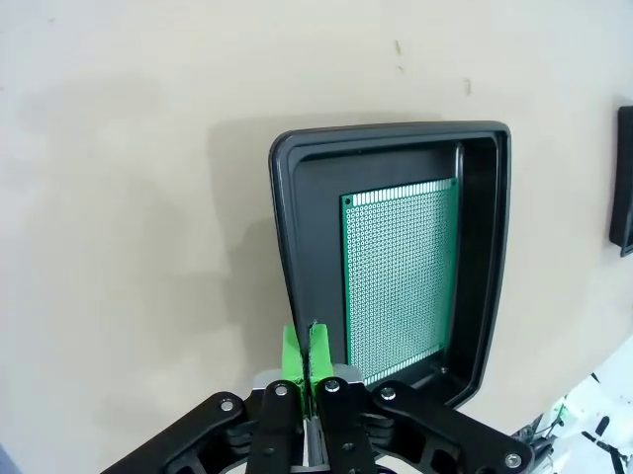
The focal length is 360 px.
Out of the surface at (363, 357) and the surface at (605, 303), the one further from the camera is the surface at (605, 303).
The range from the camera to the surface at (245, 380) is 20.7 cm.
The surface at (238, 227) is at a depth of 18.1 cm.
As the crow flies, the surface at (270, 139) to the surface at (238, 227) is 4.8 cm.
